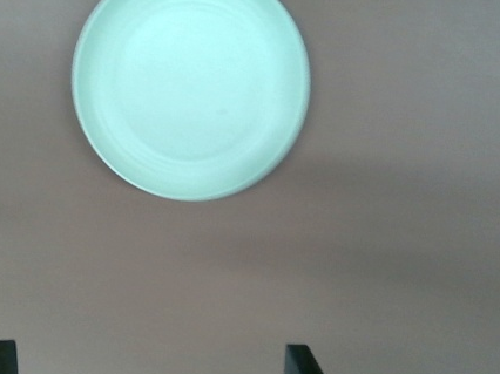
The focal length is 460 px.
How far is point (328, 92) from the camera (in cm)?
45.5
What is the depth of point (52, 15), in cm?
45.1
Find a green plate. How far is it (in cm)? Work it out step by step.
Pixel: (193, 80)
Opposite edges: (71, 81), (310, 81)
Apparent size = 310 − 71 = 239 px
True size ≈ 23.0 cm
Depth = focal length × true size / apparent size = 460 × 23.0 / 239 = 44.3 cm
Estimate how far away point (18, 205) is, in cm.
50.8
